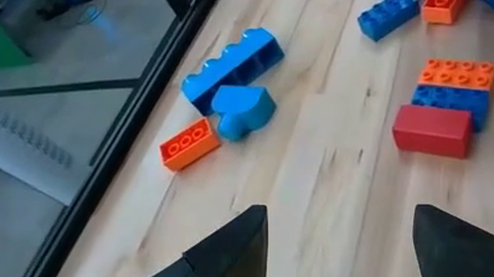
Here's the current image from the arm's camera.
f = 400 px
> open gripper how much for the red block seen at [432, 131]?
Approximately 3.8 centimetres
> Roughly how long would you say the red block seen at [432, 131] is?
Approximately 6.2 centimetres
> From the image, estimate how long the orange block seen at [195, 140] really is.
Approximately 6.6 centimetres
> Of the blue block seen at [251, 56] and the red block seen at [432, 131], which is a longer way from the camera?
The blue block
